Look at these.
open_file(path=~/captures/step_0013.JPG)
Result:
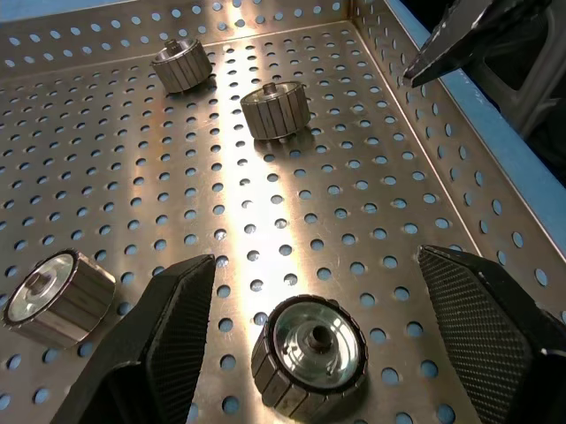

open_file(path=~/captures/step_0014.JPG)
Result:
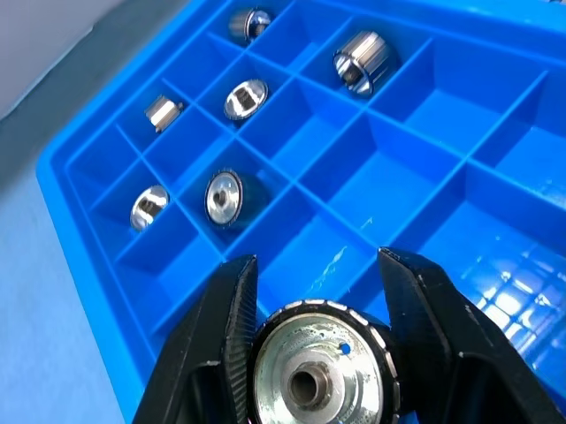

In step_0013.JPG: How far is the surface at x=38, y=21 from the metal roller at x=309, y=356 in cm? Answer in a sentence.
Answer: Measured in 3D, the distance from the surface at x=38, y=21 to the metal roller at x=309, y=356 is 32.8 cm.
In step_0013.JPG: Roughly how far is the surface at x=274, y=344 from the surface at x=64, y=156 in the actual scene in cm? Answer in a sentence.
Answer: The surface at x=274, y=344 and the surface at x=64, y=156 sit about 20.2 cm from each other.
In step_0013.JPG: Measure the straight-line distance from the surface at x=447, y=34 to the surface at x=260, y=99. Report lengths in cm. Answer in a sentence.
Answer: The real-world distance between the surface at x=447, y=34 and the surface at x=260, y=99 is approximately 10.6 cm.
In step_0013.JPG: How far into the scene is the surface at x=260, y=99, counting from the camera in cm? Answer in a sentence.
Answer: The estimated depth of the surface at x=260, y=99 from the camera is 19.9 cm.
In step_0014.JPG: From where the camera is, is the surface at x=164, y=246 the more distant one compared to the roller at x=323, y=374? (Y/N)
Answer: Y
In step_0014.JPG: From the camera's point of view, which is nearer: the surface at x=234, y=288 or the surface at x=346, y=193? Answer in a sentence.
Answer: Of the surface at x=234, y=288 and the surface at x=346, y=193, the shallower in depth is the surface at x=234, y=288.
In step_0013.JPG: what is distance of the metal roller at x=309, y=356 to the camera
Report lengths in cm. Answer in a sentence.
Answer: From the look of it, the metal roller at x=309, y=356 is 11.8 cm from the camera.
